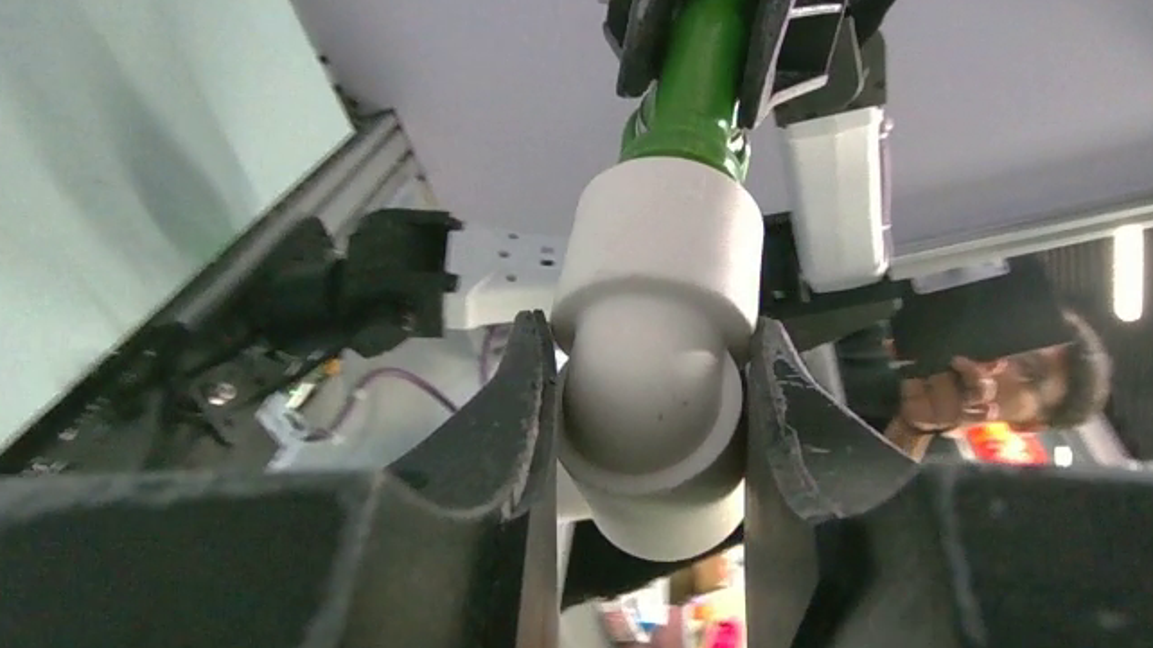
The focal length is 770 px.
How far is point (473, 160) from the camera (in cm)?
84.2
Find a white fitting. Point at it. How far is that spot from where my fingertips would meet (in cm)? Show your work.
Where the fingertips would meet: pixel (669, 327), depth ≈ 14.9 cm
White fitting: pixel (652, 318), depth ≈ 12.4 cm
Ahead = object depth − fingertip depth = 12.4 − 14.9 = -2.5 cm
Right of the fingertips ≈ -0.2 cm
Down from the fingertips ≈ -0.4 cm
Distance = √(ahead² + right² + down²) = √((-2.5)² + (-0.2)² + (-0.4)²) = 2.5 cm
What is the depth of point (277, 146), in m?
0.616
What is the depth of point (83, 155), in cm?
43.9
